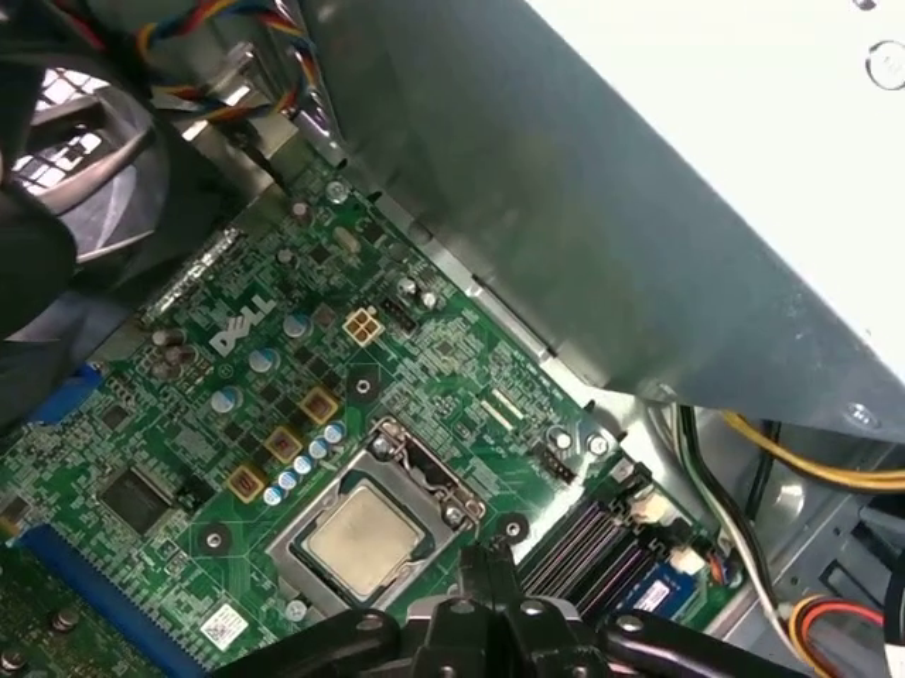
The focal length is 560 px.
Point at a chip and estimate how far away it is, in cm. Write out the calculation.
Position in the image: (136, 502)
Opposite edges: (113, 480), (157, 521)
Span in the image = √((157 - 113)² + (521 - 480)²) = 60 px
True span ≈ 2.1 cm
Depth = focal length × true span / span in the image = 560 × 2.1 / 60 = 19.6 cm
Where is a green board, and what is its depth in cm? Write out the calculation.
Position in the image: (454, 377)
Opposite edges: (158, 622), (460, 291)
Span in the image = √((460 - 158)² + (622 - 291)²) = 448 px
True span ≈ 15.9 cm
Depth = focal length × true span / span in the image = 560 × 15.9 / 448 = 19.9 cm
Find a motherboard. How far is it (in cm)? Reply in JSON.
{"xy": [313, 420], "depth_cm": 19.8}
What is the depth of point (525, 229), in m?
0.13
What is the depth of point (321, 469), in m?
0.20
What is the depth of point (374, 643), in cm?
9.5
